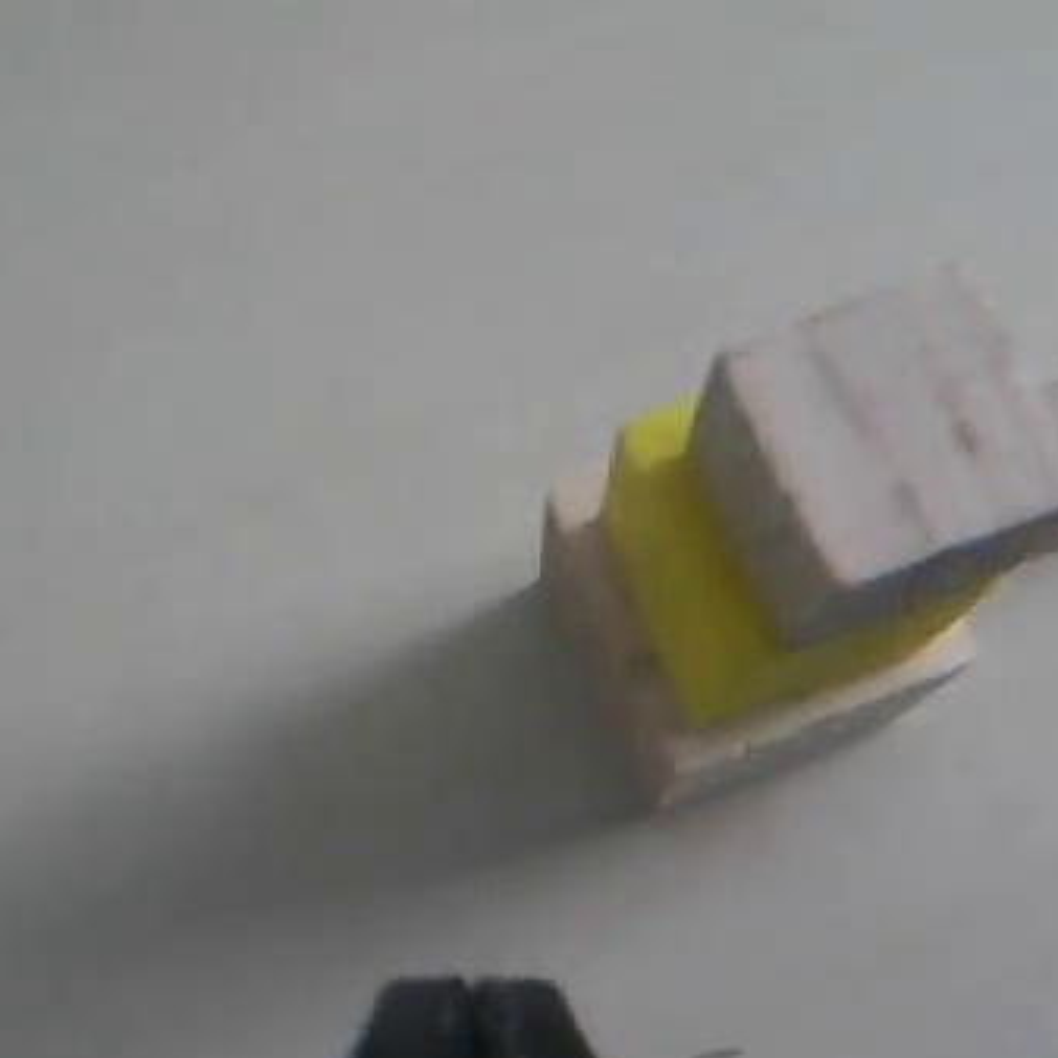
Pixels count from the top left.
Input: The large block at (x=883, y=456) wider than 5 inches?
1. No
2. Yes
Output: 1. No
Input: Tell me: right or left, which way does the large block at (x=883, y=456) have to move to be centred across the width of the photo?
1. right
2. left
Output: 2. left
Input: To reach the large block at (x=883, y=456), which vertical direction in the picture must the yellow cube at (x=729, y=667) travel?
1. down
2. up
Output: 2. up
